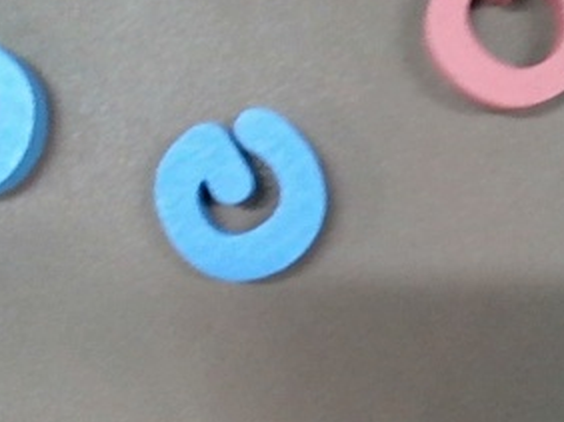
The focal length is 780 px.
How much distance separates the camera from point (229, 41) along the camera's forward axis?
6.16 inches

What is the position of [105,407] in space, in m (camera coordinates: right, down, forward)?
(-0.036, 0.040, 0.158)

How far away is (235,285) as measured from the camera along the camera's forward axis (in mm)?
156

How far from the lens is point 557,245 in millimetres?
149

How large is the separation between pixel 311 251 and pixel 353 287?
0.011 meters

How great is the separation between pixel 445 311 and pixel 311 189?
1.43 inches

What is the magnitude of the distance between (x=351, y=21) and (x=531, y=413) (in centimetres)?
8.6

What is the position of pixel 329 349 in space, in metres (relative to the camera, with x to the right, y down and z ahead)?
(0.010, 0.028, 0.154)

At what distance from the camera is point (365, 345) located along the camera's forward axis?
0.153 m

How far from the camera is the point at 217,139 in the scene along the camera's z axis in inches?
5.84

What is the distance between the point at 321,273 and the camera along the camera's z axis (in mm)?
154

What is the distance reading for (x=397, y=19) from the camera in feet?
0.502

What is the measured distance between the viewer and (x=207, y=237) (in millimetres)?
149

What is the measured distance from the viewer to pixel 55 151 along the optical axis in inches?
6.29

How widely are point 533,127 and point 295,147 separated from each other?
0.154ft

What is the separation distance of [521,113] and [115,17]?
0.082 m

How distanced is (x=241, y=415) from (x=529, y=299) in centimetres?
6.2

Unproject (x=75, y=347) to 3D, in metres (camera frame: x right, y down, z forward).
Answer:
(-0.042, 0.028, 0.159)
